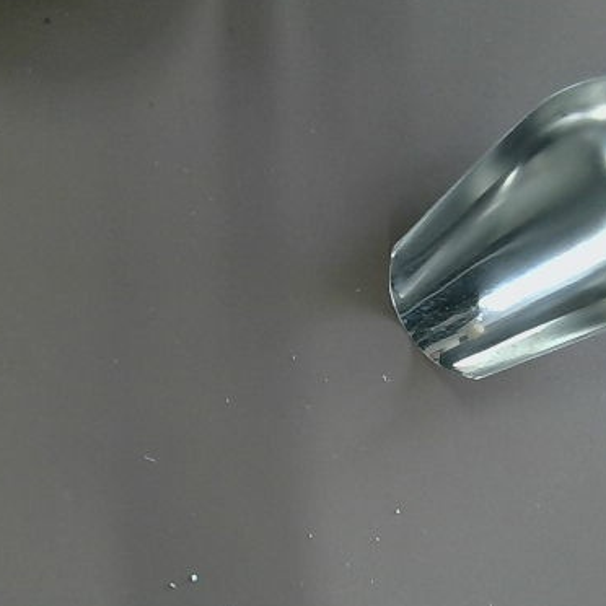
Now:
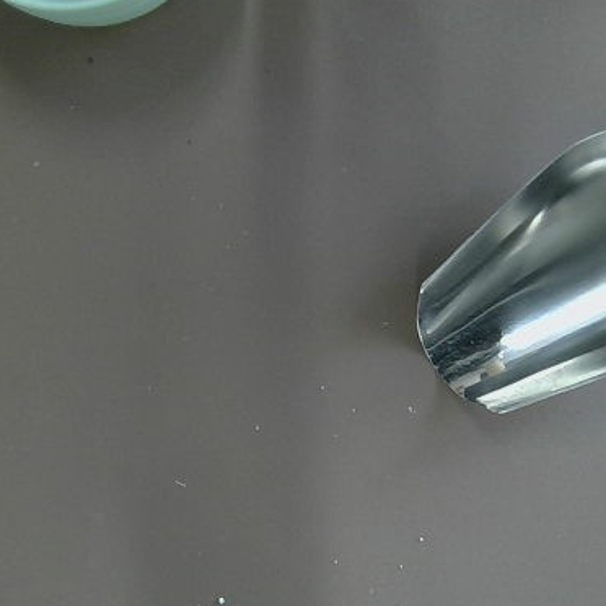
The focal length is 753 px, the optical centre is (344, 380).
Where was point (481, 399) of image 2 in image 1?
[457, 365]
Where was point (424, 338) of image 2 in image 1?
[397, 303]
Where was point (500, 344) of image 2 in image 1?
[477, 307]
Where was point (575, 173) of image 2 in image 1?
[550, 128]
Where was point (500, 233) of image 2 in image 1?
[473, 193]
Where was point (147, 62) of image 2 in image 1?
[106, 22]
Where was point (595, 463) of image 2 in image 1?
[575, 429]
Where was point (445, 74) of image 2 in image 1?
[416, 28]
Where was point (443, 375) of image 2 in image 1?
[418, 341]
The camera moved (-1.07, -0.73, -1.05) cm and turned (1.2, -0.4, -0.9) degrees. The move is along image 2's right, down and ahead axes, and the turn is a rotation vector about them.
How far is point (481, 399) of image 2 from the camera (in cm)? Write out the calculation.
Same point in image 1: (457, 365)
Lens distortion: small
Without the rotation = (457, 365) rotated by (-1.2, 0.4, 0.9) degrees = (462, 383)
Disparity in x = 462 − 481 = -19 px
Pixels from centre = 462 − 344 = 118 px
Depth = (focal length × move right − pixels from centre × move ahead) / disparity = (753 × (-1.07) − 118 × (-1.05)) / (-19) = (-805.71 − (-123.9)) / (-19) = -681.81 / (-19) = 35.9 cm
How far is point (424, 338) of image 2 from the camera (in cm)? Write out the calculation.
Same point in image 1: (397, 303)
Lens distortion: small
Without the rotation = (397, 303) rotated by (-1.2, 0.4, 0.9) degrees = (403, 320)
Disparity in x = 403 − 424 = -21 px
Pixels from centre = 403 − 344 = 59 px
Depth = (focal length × move right − pixels from centre × move ahead) / disparity = (753 × (-1.07) − 59 × (-1.05)) / (-21) = (-805.71 − (-61.95)) / (-21) = -743.76 / (-21) = 35.4 cm
